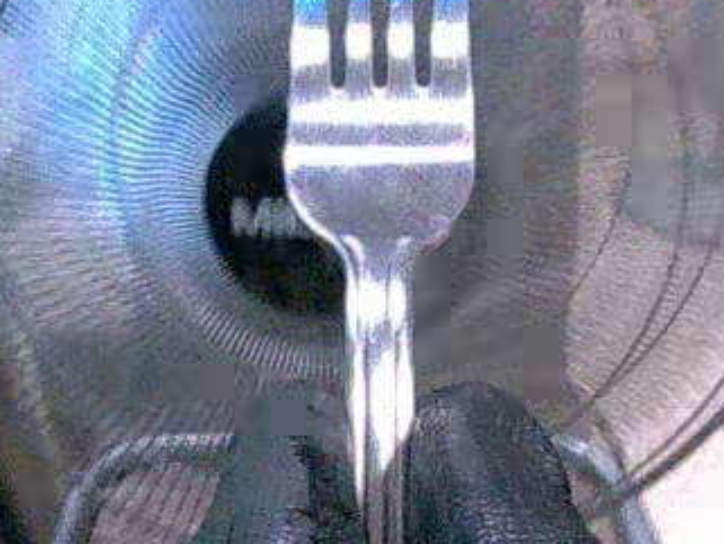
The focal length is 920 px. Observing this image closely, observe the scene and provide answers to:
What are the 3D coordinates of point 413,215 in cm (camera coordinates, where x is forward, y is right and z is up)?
(11.4, 0.6, 0.7)

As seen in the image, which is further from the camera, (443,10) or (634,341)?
(634,341)

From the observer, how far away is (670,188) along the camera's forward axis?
12.64 inches

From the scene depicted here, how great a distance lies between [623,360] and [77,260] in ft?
0.66

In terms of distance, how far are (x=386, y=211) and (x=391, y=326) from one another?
17 mm

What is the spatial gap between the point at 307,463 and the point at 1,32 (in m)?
0.26

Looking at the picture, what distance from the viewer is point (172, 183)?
0.31 m

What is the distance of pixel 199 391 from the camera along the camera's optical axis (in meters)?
0.32

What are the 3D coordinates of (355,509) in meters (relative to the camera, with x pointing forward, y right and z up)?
(0.071, -0.001, -0.019)

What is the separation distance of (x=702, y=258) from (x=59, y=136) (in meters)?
0.23

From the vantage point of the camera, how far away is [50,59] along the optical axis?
0.29 metres

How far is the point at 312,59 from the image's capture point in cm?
12.1

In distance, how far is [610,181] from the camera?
31.9 centimetres

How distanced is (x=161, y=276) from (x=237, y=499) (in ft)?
0.83

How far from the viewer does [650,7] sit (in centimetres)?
29.2

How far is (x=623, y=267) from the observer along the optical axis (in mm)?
333

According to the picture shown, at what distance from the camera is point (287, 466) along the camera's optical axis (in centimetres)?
7.3

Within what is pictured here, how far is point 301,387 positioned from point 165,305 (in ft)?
0.76

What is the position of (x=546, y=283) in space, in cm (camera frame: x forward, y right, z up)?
(33.2, 6.5, -0.5)
